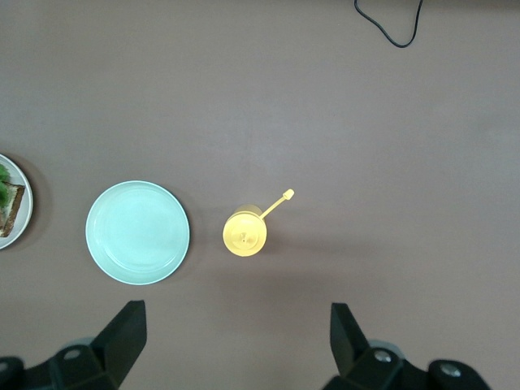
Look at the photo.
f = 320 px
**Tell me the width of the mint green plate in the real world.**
196 millimeters

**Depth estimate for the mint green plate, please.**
608 millimeters

